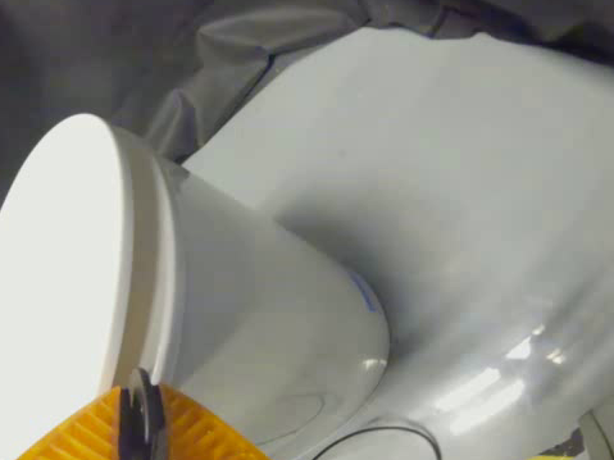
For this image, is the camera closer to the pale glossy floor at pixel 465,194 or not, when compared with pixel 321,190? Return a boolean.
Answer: true
